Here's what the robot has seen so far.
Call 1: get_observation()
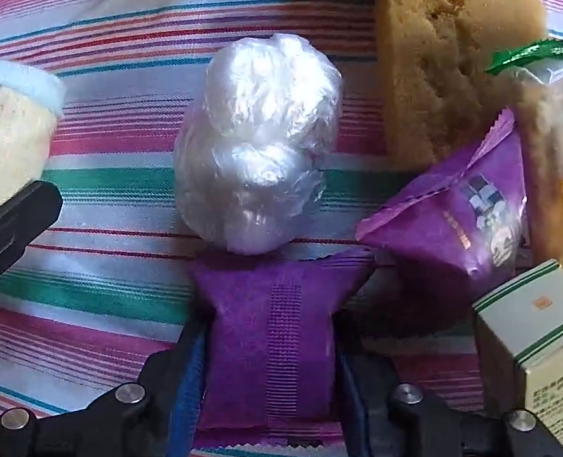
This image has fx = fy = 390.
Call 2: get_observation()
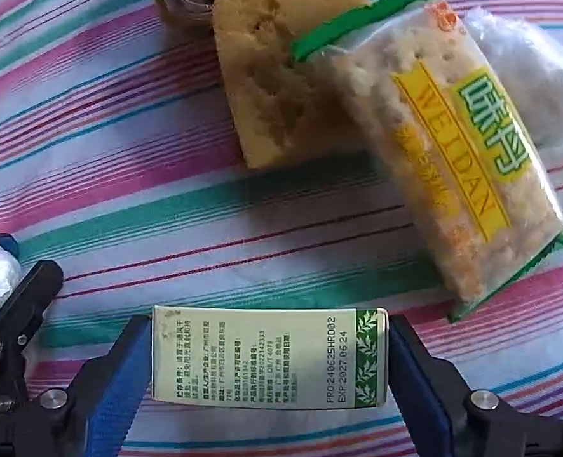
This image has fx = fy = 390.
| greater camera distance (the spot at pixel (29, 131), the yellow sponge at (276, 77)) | the spot at pixel (29, 131) |
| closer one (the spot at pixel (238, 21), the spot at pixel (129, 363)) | the spot at pixel (129, 363) |
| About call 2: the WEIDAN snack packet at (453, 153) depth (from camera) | 10.7 cm |
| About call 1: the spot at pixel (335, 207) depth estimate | 13.3 cm |
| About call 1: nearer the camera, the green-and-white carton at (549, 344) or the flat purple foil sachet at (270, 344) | the green-and-white carton |
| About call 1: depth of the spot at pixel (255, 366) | 9.7 cm |
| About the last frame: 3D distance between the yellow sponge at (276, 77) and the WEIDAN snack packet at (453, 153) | 6.4 cm |
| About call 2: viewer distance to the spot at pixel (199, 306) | 14.8 cm |
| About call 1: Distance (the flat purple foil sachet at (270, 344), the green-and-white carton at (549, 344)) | 6.8 cm |
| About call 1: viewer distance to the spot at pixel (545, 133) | 8.8 cm |
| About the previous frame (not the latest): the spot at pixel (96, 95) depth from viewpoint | 14.8 cm |
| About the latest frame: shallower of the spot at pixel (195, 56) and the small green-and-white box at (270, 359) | the small green-and-white box at (270, 359) |
